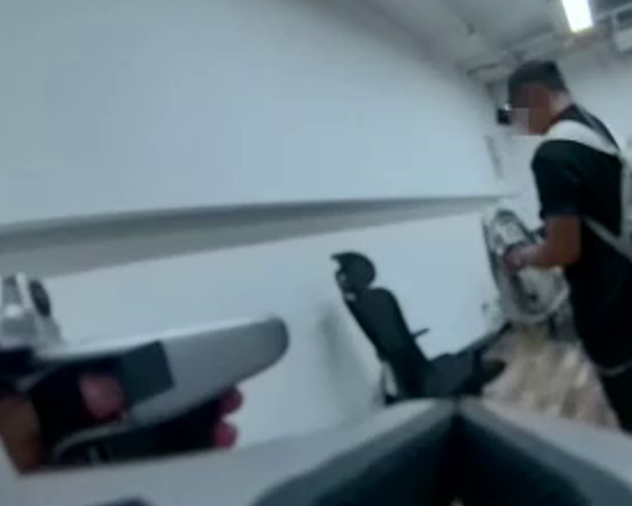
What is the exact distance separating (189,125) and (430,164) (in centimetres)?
196.7

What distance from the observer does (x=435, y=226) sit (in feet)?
8.85

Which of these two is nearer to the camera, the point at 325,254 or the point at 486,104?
the point at 325,254

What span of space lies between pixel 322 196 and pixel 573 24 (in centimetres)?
299.0

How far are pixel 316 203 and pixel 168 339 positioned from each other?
5.676ft

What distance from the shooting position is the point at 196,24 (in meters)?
1.56

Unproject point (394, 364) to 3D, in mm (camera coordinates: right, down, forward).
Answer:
(335, 518, 1539)

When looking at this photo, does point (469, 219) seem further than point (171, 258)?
Yes

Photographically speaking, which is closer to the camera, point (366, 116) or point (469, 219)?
point (366, 116)

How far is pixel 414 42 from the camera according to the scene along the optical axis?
9.902ft

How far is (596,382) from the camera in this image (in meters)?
1.59

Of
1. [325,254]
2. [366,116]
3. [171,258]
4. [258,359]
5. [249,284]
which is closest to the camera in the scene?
[258,359]

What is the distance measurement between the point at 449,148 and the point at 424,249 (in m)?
1.21

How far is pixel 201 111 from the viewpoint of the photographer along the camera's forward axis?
1541 mm

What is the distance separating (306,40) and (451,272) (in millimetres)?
2062

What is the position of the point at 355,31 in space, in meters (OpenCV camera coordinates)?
(0.192, -1.692, 2.398)

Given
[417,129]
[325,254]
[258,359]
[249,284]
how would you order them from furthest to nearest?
1. [417,129]
2. [325,254]
3. [249,284]
4. [258,359]

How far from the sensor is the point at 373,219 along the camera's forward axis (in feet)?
7.29

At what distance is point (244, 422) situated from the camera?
1457 mm

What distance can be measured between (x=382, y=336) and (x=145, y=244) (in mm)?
1031

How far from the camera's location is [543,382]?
6.260ft

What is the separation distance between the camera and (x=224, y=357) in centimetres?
14.1

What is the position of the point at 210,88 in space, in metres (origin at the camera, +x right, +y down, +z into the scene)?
(-0.522, -0.732, 1.579)
